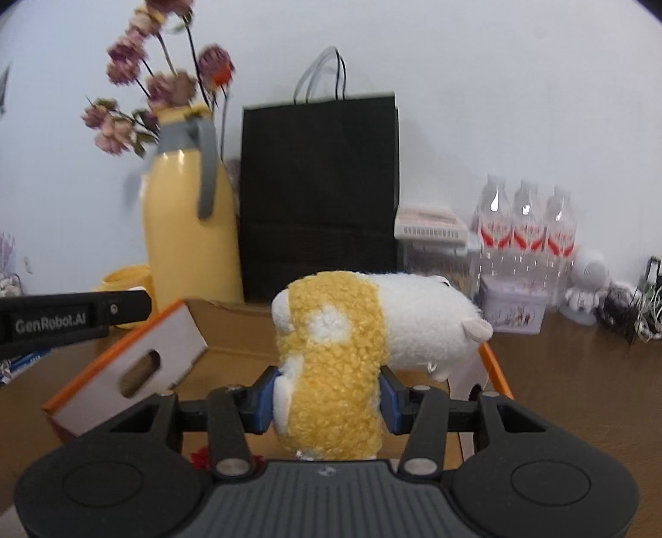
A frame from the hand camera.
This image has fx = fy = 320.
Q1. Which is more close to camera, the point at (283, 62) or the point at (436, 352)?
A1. the point at (436, 352)

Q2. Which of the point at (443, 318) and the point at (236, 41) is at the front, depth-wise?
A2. the point at (443, 318)

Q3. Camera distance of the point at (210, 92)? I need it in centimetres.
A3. ~35.0 cm

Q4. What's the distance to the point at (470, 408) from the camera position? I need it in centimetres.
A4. ~8.6 cm

